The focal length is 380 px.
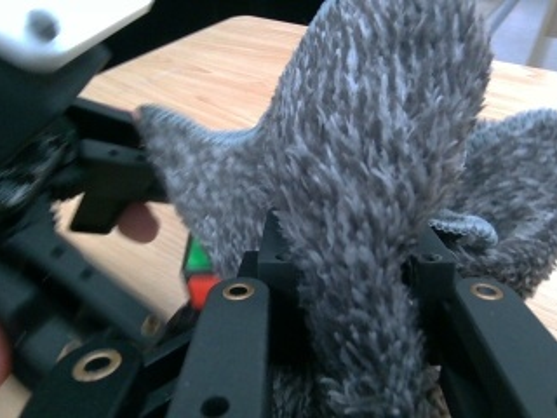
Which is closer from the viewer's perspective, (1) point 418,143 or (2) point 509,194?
(1) point 418,143

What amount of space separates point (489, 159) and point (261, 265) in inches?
3.45

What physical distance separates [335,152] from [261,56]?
0.469 m

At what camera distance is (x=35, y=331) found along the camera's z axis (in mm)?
102

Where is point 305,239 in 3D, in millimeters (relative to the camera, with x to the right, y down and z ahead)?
(5, 6, 75)

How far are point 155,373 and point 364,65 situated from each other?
0.067 m

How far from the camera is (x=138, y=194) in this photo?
162mm

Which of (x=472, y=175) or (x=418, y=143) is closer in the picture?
(x=418, y=143)

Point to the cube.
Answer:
(201,272)

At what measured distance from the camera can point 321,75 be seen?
73 mm

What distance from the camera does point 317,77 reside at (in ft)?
0.242

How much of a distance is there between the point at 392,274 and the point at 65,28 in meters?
0.088

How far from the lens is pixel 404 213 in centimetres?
6.9

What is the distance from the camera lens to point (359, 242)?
70mm

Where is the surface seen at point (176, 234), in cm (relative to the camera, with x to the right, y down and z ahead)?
(-7.1, 1.8, 27.5)

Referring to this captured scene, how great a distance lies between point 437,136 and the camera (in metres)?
0.068

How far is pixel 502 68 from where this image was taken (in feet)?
1.364

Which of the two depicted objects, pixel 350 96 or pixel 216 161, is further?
pixel 216 161
